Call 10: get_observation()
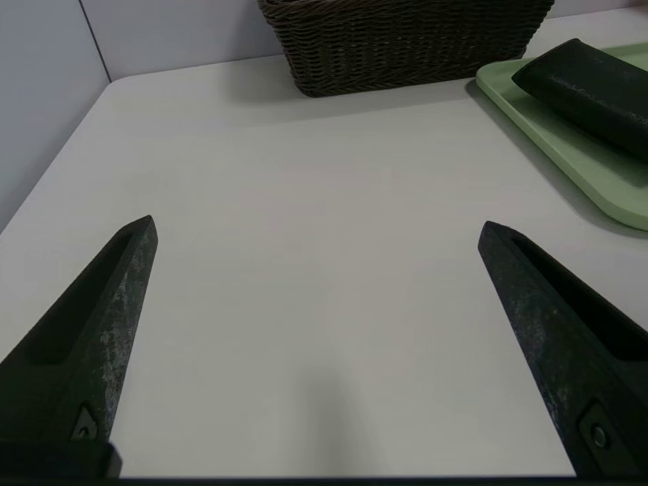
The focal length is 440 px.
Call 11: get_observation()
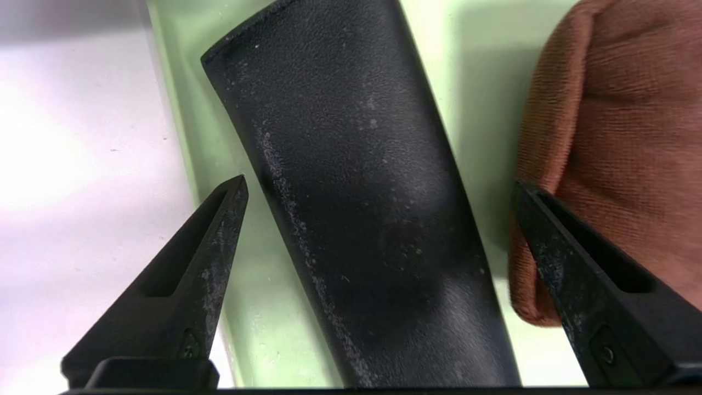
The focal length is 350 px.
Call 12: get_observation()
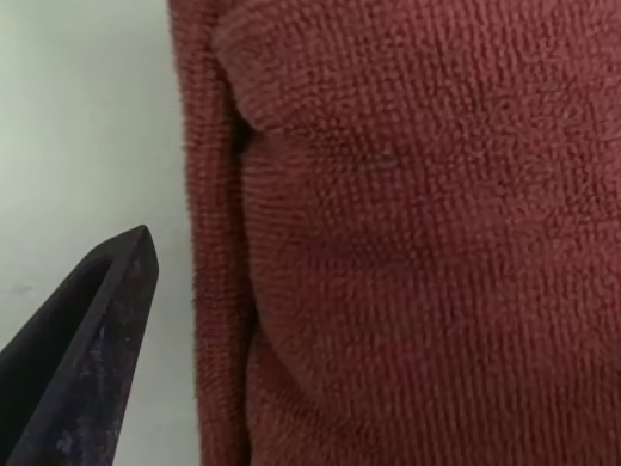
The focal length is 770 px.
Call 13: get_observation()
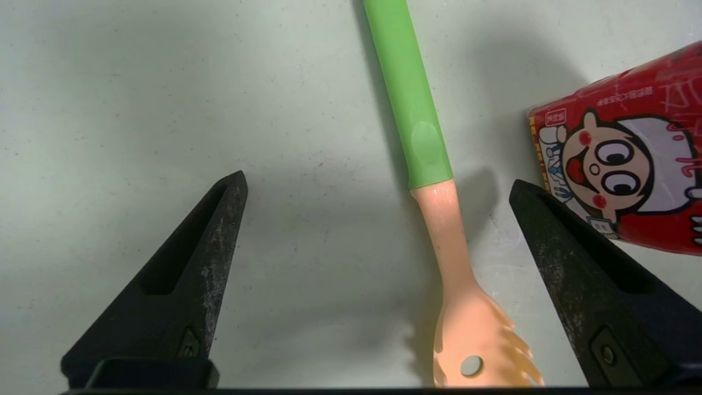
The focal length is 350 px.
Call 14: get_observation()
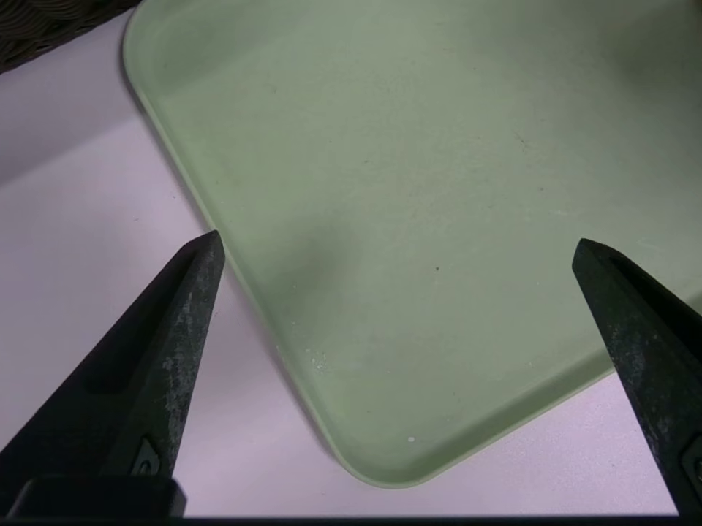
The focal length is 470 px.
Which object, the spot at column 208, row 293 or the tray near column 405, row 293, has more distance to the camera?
the tray near column 405, row 293

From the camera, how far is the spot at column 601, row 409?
9.6 inches

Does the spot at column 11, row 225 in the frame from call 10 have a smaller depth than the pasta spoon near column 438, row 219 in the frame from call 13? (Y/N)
N

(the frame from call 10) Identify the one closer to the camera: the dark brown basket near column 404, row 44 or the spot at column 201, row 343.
the spot at column 201, row 343

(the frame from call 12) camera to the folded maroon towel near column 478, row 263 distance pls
3.5 inches

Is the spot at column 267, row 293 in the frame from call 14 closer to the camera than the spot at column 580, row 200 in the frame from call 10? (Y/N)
Y

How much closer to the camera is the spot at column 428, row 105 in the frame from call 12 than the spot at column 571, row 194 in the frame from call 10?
8.7 inches

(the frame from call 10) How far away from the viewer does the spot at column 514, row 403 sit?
7.8 inches

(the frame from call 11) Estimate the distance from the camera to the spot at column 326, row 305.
5.2 inches

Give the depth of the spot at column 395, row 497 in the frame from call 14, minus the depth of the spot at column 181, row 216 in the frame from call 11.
3.3 inches

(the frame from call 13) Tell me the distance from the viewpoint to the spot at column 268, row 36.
5.0 inches

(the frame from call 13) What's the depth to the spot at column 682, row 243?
3.6 inches

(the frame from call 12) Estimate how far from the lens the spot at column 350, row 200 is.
3.6 inches

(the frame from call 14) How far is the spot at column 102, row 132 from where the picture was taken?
9.4 inches

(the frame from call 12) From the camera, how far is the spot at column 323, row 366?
3.8 inches

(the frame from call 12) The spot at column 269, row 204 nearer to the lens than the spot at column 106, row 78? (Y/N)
Y

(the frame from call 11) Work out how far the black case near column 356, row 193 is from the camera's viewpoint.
4.8 inches

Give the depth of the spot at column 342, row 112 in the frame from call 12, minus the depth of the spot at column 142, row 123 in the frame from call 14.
-5.9 inches

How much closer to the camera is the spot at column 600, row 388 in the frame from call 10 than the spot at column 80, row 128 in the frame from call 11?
2.6 inches

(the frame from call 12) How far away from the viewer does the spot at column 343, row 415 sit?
3.8 inches

